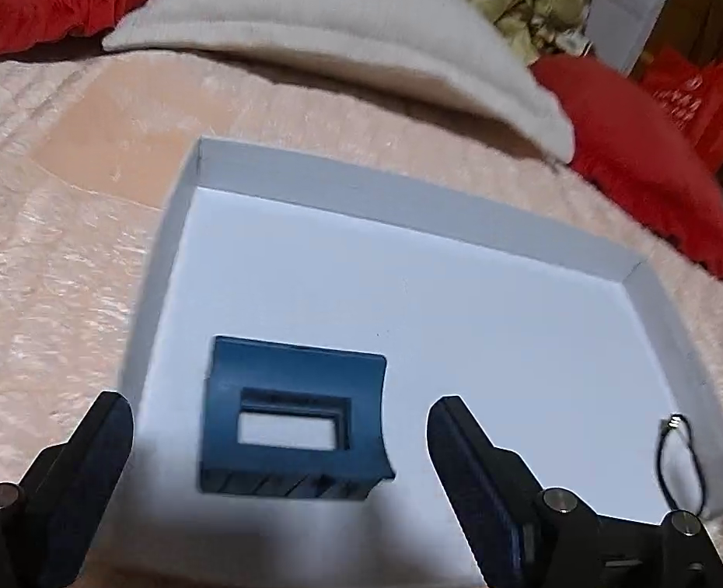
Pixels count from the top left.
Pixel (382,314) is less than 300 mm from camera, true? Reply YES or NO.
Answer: YES
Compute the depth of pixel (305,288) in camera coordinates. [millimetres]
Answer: 228 mm.
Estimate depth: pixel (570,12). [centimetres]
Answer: Pixel (570,12) sits about 88.0 cm away.
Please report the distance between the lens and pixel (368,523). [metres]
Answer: The depth is 0.162 m.
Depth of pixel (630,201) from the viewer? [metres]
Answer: Close to 0.462 m.
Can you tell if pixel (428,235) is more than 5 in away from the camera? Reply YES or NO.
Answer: YES
